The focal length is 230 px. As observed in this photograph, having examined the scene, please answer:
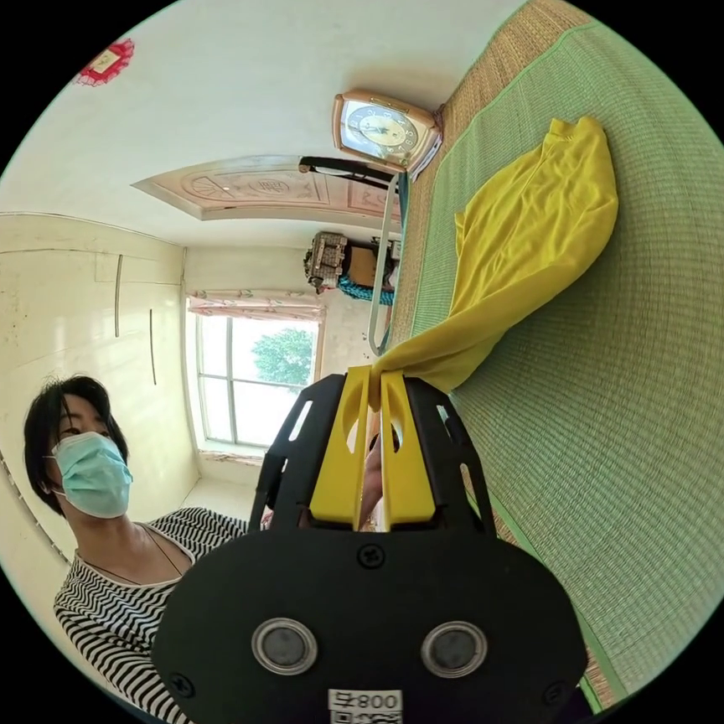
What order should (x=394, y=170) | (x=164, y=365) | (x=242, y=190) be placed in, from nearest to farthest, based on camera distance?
(x=394, y=170)
(x=242, y=190)
(x=164, y=365)

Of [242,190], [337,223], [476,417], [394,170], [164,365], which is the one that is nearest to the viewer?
[476,417]

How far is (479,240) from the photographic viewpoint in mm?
379

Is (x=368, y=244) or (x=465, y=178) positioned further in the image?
(x=368, y=244)

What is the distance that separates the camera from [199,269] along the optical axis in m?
2.980

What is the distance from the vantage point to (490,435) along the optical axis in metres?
0.319

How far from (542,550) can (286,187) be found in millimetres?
2196

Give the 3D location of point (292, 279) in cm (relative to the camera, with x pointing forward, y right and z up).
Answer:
(310.5, -97.0, 115.6)

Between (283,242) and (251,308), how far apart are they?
106.1 centimetres

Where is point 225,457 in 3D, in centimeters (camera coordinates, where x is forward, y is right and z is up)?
(387.5, -266.1, -179.3)

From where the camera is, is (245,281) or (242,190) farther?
(245,281)

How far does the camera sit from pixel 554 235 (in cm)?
21.4

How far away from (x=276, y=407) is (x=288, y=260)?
94.74 inches

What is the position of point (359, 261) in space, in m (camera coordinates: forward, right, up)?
(2.497, -0.039, 1.119)

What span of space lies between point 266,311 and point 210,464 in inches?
132.38

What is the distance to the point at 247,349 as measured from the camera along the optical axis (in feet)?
11.634

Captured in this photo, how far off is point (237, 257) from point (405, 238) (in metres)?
2.955

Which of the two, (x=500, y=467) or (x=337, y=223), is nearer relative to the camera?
(x=500, y=467)

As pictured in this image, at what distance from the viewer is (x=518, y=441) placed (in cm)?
25.8

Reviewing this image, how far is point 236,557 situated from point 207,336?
4358mm

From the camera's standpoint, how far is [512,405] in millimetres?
282

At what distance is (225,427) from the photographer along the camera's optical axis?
401.7cm

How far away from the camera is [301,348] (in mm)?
3535
